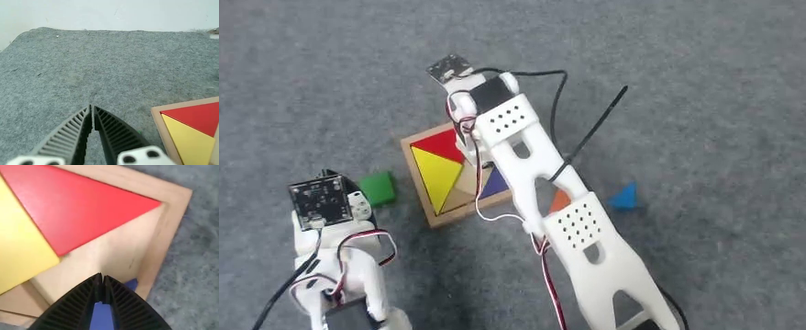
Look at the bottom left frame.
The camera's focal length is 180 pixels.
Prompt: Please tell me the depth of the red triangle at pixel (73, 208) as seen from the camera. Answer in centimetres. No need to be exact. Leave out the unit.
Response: 10

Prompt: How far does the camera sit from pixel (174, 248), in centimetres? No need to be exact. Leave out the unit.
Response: 12

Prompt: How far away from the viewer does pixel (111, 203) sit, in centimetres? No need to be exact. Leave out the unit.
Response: 10

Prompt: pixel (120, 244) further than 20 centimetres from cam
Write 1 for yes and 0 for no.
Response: 0

